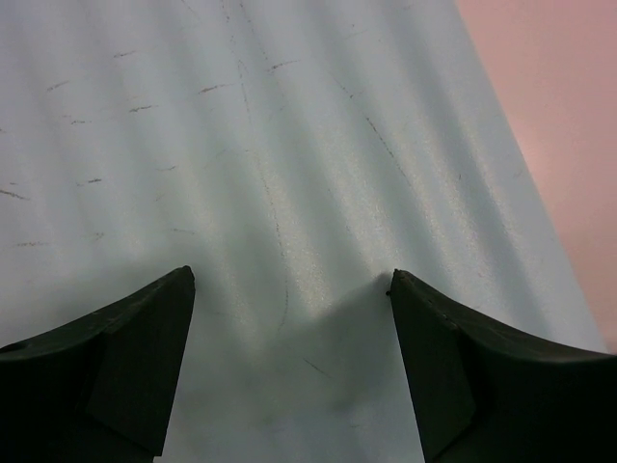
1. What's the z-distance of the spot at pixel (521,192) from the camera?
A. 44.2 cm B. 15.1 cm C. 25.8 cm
B. 15.1 cm
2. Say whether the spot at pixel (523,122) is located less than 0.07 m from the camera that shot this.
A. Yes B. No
B. No
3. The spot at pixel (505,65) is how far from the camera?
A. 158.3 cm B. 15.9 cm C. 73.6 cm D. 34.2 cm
B. 15.9 cm
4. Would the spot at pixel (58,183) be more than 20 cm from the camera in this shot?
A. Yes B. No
B. No
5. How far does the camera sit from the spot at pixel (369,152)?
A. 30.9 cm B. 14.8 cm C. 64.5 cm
B. 14.8 cm
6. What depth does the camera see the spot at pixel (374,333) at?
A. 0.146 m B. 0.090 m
A. 0.146 m
